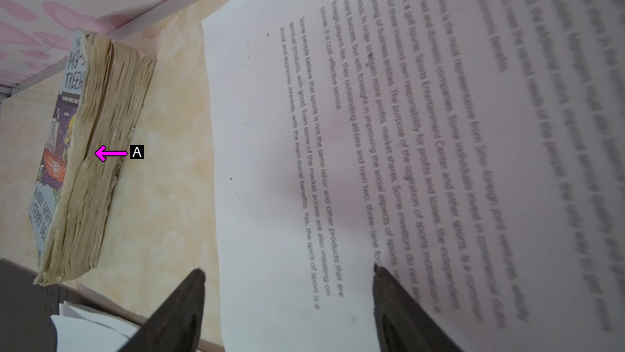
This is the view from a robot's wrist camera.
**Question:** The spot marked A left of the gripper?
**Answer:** Yes

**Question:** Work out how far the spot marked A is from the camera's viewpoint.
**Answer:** The scene depth at the spot marked A is 0.192 meters.

